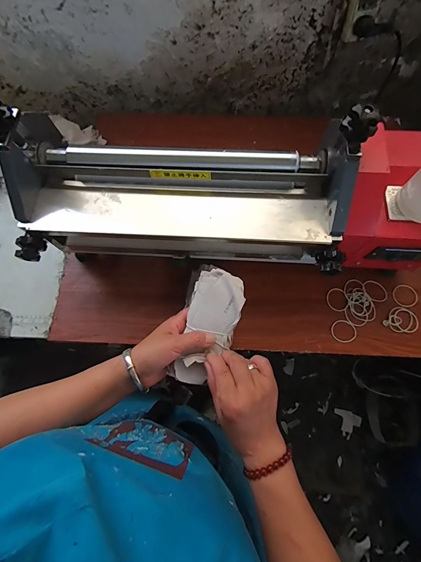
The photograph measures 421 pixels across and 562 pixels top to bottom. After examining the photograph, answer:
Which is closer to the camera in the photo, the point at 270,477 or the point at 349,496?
the point at 270,477

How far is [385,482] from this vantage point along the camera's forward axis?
113.0 cm

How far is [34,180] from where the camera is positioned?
501 mm

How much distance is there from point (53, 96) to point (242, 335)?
0.884 m

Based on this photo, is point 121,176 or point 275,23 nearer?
point 121,176

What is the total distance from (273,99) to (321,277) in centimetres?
57.2

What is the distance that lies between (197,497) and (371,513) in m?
1.263

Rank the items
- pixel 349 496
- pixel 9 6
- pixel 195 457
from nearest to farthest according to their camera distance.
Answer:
pixel 195 457 < pixel 9 6 < pixel 349 496

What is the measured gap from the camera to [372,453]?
3.899 ft

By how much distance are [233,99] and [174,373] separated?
2.637 ft

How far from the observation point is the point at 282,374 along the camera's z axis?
1271 mm

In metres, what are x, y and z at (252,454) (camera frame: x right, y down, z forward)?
(0.050, 0.204, 0.366)

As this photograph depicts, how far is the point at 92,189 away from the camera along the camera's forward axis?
515mm

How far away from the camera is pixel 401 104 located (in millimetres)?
851

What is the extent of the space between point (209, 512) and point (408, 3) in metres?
0.956

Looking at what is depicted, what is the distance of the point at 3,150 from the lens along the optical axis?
436mm

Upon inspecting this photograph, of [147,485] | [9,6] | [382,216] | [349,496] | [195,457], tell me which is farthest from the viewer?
[349,496]

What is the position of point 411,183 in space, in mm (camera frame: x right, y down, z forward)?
(313, -153, 438)

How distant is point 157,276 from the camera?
647mm

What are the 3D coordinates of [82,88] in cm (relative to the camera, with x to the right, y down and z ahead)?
(-37.3, -56.3, 82.1)

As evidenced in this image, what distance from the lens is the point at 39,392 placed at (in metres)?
0.380

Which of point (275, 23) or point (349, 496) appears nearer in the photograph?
point (275, 23)

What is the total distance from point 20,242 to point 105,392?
12.17 inches
